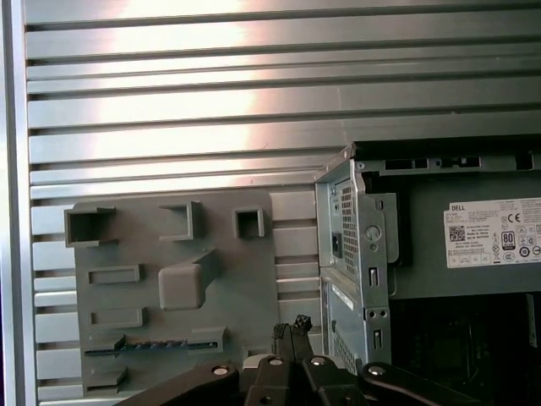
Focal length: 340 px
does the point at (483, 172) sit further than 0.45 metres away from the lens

nope

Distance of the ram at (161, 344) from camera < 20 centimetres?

nope

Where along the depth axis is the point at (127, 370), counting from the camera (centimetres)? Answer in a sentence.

From the viewpoint of this photo, the point at (127, 370) is 35.9 centimetres away.

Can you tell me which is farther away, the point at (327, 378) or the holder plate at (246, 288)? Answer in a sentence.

In this photo, of the point at (327, 378) and the holder plate at (246, 288), the more distant one is the holder plate at (246, 288).

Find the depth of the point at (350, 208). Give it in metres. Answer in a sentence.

Relative to the camera, the point at (350, 208) sits at a depth of 0.277 metres.

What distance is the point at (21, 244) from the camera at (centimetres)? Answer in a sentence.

The point at (21, 244) lies at roughly 36.9 centimetres from the camera.

